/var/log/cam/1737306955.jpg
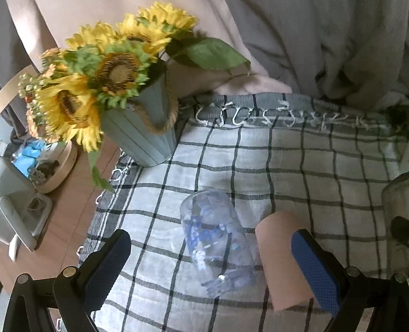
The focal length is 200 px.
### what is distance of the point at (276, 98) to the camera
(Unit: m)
Roughly 0.341 meters.

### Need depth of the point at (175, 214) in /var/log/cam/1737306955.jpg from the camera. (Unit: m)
Around 0.259 meters.

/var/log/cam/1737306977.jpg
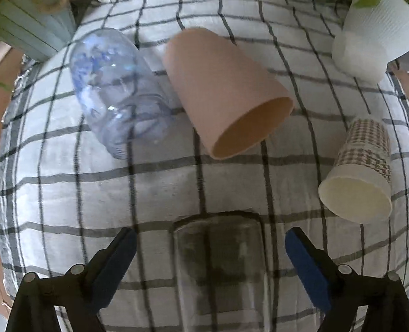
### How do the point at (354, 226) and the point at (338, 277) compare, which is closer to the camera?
The nearer one is the point at (338, 277).

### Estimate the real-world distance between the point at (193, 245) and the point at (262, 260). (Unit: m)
Just about 0.060 meters.

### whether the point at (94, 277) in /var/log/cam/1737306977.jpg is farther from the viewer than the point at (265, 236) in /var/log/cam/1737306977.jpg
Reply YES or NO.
NO

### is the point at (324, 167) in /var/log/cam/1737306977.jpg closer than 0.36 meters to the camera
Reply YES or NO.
YES

